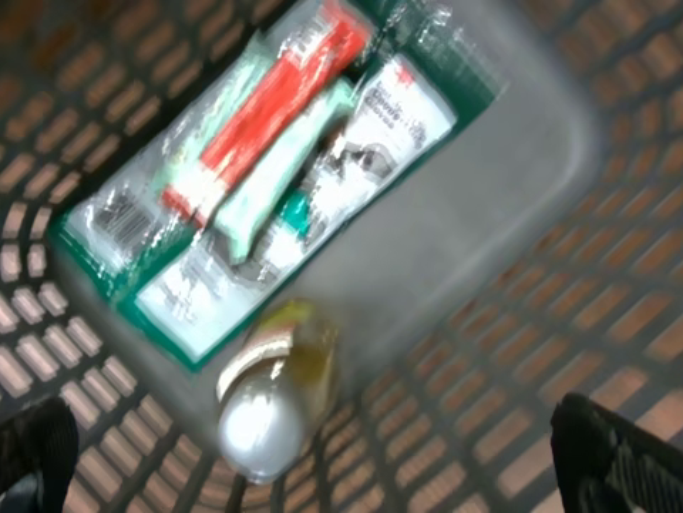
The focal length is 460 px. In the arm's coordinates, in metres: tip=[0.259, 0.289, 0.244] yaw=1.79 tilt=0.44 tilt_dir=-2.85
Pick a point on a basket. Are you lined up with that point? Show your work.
Basket: pixel (595, 297)
Where the gripper would land: (326, 301)
Gap right in the image ≈ 0.126 m
Gap up in the image ≈ 0.015 m
Image right, in the arm's axes = (cos(yaw), sin(yaw)) = (cos(1.79), sin(1.79)) = (-0.217, 0.976)
Image up, in the arm's axes = (-sin(yaw), cos(yaw)) = (-0.976, -0.217)
Move = gap right × image right + gap up × image up = 0.126 × (-0.217, 0.976) + 0.015 × (-0.976, -0.217) = (-0.042, 0.120) m
Goal = tip + move = (0.259, 0.289) + (-0.042, 0.120) = (0.217, 0.409) m
Length of the move = √((-0.042)² + 0.120²) = 0.127 m
Lined up (within 0.02 m)? 0.127 ≥ 0.02, so no
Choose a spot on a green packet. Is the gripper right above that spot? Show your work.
Green packet: pixel (424, 94)
Where the gripper would land: (326, 301)
Gap right in the image ≈ 0.065 m
Gap up in the image ≈ 0.139 m
Image right, in the arm's axes = (cos(yaw), sin(yaw)) = (cos(1.79), sin(1.79)) = (-0.217, 0.976)
Image up, in the arm's axes = (-sin(yaw), cos(yaw)) = (-0.976, -0.217)
Move = gap right × image right + gap up × image up = 0.065 × (-0.217, 0.976) + 0.139 × (-0.976, -0.217) = (-0.150, 0.033) m
Goal = tip + move = (0.259, 0.289) + (-0.150, 0.033) = (0.109, 0.322) m
Length of the move = √((-0.150)² + 0.033²) = 0.154 m
Lined up (within 0.02 m)? 0.154 ≥ 0.02, so no
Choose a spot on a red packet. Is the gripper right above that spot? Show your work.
Red packet: pixel (323, 47)
Where the gripper would land: (326, 301)
Gap right in the image ≈ -0.002 m
Gap up in the image ≈ 0.153 m
Image right, in the arm's axes = (cos(yaw), sin(yaw)) = (cos(1.79), sin(1.79)) = (-0.217, 0.976)
Image up, in the arm's axes = (-sin(yaw), cos(yaw)) = (-0.976, -0.217)
Move = gap right × image right + gap up × image up = -0.002 × (-0.217, 0.976) + 0.153 × (-0.976, -0.217) = (-0.149, -0.035) m
Goal = tip + move = (0.259, 0.289) + (-0.149, -0.035) = (0.110, 0.254) m
Length of the move = √((-0.149)² + (-0.035)²) = 0.153 m
Lined up (within 0.02 m)? 0.153 ≥ 0.02, so no
